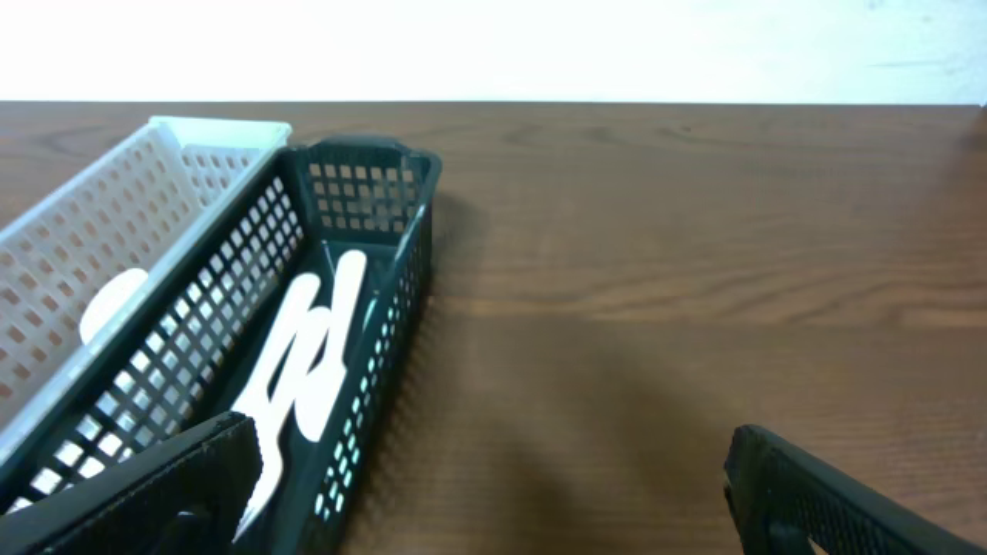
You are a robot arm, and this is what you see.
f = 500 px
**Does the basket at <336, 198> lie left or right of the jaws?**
left

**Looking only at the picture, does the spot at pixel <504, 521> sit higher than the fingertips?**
no

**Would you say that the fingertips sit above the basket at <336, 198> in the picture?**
no

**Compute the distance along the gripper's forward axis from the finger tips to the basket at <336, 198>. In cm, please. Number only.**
30

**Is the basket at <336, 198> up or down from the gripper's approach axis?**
down

